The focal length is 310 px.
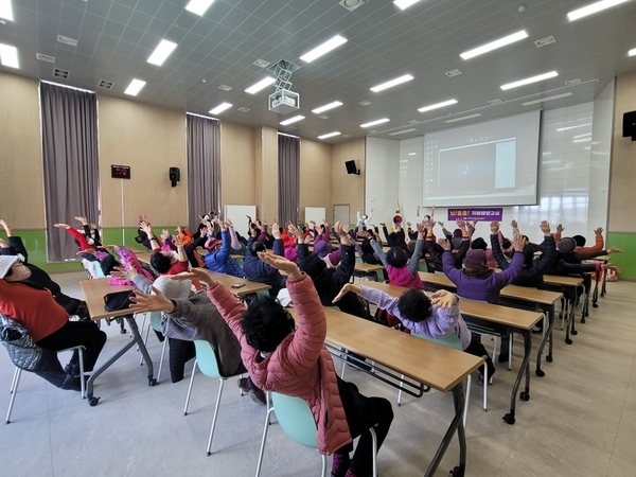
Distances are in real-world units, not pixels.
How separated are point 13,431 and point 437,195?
461 inches

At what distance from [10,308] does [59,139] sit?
7689 millimetres

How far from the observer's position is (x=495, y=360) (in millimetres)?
3205

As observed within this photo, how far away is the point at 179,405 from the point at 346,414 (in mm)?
1691

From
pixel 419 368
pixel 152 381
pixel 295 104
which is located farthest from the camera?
pixel 295 104

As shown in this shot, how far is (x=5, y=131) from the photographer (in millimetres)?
7086

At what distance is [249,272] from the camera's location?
12.1ft

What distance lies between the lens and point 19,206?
7328 millimetres

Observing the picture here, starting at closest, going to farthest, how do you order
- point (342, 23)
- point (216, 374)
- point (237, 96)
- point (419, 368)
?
point (419, 368) → point (216, 374) → point (342, 23) → point (237, 96)

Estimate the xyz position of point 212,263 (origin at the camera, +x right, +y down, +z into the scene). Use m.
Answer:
(-1.58, 0.37, 4.66)

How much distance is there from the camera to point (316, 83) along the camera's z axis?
7.58 metres

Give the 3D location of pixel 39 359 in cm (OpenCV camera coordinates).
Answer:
(-202, 88, 225)

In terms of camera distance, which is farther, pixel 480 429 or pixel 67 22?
pixel 67 22

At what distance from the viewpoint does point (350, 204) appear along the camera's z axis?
43.2ft

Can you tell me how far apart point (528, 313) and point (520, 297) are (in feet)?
1.94

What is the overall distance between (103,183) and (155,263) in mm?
7082

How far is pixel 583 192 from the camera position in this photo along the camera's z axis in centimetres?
857

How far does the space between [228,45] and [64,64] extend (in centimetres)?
379

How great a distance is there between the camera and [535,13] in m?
4.85

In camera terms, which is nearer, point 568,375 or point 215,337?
point 215,337

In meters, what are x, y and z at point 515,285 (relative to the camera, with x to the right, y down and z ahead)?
(2.33, 0.56, 3.67)

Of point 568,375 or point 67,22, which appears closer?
point 568,375

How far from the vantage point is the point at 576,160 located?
28.4 ft
